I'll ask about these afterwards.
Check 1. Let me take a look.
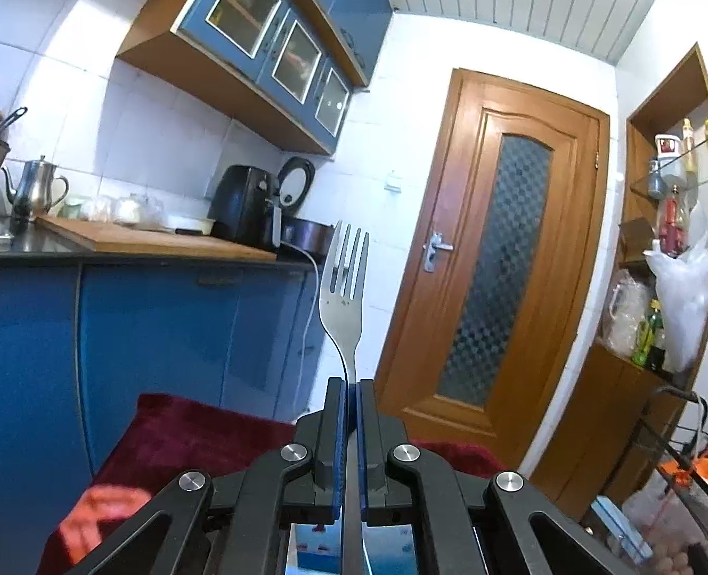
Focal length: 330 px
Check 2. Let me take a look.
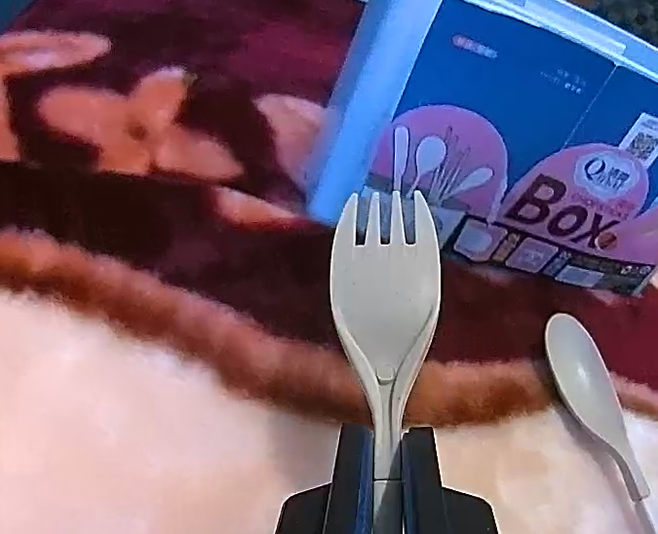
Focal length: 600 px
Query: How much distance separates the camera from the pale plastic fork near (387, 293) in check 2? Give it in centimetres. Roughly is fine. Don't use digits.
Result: fourteen centimetres
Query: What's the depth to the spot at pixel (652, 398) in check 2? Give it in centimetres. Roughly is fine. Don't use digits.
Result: twenty-three centimetres
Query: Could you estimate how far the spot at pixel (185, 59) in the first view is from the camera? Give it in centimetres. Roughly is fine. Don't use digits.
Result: sixty-nine centimetres
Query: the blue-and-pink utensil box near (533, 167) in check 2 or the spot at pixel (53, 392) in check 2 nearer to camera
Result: the spot at pixel (53, 392) in check 2
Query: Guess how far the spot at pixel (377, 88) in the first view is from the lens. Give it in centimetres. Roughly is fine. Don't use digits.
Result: one hundred fifty centimetres
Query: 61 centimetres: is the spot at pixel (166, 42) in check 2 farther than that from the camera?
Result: no
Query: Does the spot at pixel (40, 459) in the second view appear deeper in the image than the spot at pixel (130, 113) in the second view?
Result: no
